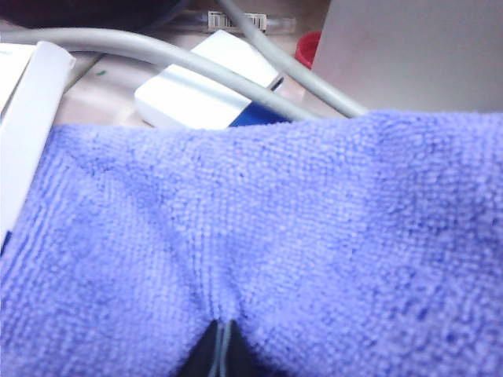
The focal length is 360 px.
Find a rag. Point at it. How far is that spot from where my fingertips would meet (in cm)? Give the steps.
Where the fingertips would meet: at (222, 326), depth ≈ 9.6 cm
Rag: at (267, 236), depth ≈ 10.1 cm
Forward = object depth − fingertip depth = 10.1 − 9.6 = 0.5 cm
Right of the fingertips ≈ 1.2 cm
Down from the fingertips ≈ -2.3 cm
Total distance = √(forward² + right² + down²) = √(0.5² + 1.2² + (-2.3)²) = 2.6 cm
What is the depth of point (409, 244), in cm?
8.3
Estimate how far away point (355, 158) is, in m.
0.098
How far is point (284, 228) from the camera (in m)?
0.101
